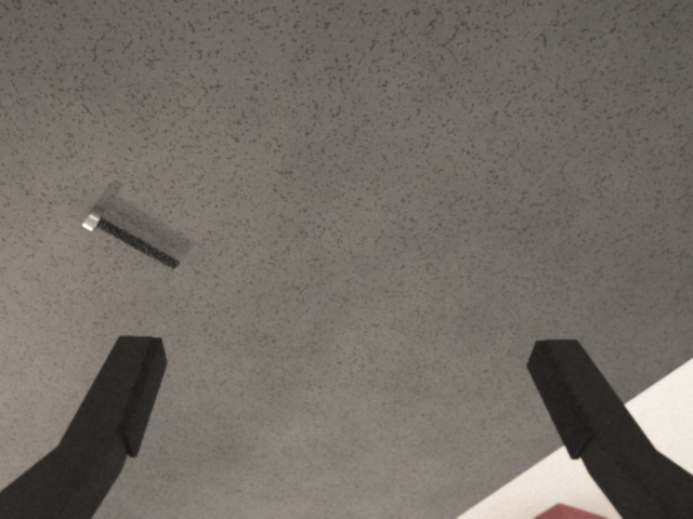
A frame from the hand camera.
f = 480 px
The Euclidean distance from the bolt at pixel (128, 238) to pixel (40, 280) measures 5.7 centimetres.
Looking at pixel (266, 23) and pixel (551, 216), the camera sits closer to pixel (266, 23).
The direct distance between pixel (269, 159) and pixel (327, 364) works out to 13.0 centimetres.
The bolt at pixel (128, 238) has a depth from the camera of 20.2 centimetres.
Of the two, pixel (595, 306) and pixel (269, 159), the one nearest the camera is pixel (269, 159).
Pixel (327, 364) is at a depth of 27.3 centimetres.
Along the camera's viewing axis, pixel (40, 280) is 21.9 centimetres out.
